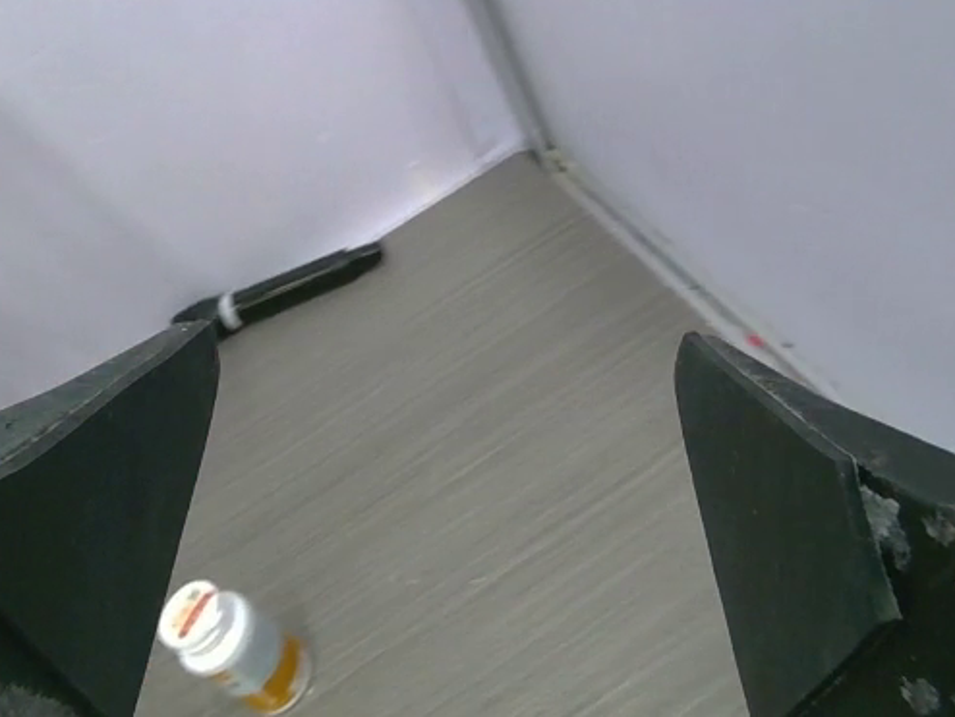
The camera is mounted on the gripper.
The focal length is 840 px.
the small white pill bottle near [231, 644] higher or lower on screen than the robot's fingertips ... Lower
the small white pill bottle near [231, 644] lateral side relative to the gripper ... Left
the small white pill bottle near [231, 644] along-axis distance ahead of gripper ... 0.054 m
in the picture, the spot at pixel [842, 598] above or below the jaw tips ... Below
